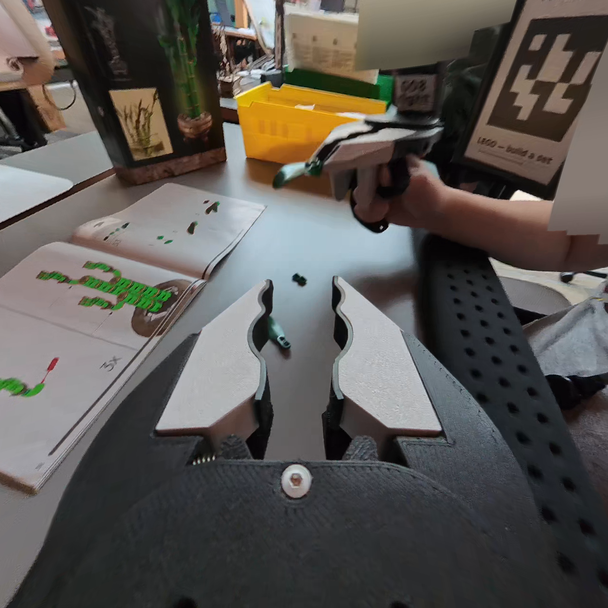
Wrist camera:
- Euclidean distance the yellow bin located at 296,128 to the small dark connector located at 299,279: 35.3 cm
- depth reading for the yellow bin located at 296,128: 47.9 cm
- depth to point 500,57: 48.9 cm
- estimated depth of the small dark connector located at 299,279: 29.5 cm
- camera proximity point 335,518 vs the open instruction booklet located at 98,296: Point 335,518
- the dark table located at 329,237 distance from lens: 37.0 cm
- point 500,57 to the open instruction booklet located at 98,296 dist: 77.8 cm
